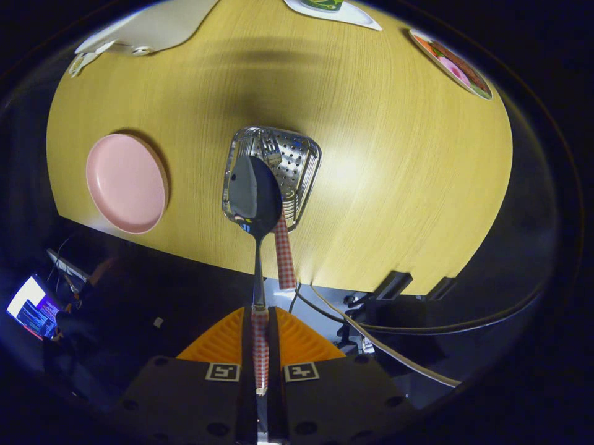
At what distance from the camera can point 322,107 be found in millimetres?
204

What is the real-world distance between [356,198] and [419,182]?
0.101 m

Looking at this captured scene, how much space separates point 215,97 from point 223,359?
296 mm

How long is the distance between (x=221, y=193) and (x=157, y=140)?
142mm

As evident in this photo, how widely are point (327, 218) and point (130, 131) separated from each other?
0.355m

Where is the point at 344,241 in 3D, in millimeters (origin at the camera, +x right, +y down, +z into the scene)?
(75, 33, 306)

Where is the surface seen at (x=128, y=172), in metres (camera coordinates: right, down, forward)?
(-0.279, -0.105, 0.246)

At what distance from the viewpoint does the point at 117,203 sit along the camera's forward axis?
279 mm

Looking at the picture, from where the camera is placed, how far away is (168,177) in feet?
0.853

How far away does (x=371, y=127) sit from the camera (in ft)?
0.700

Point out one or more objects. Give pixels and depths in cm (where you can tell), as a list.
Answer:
- pink plate (127, 182): 25.7 cm
- wire cutlery holder (303, 158)
- lit screen (34, 307)
- round wooden table (406, 186): 25.2 cm
- spoon (253, 194)

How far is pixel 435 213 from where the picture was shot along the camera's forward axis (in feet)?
0.890

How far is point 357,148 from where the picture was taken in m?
0.229

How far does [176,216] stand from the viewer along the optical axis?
295 mm

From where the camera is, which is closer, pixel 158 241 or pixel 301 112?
pixel 301 112

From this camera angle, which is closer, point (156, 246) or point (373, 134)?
point (373, 134)

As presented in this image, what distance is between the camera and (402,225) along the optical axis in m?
0.286
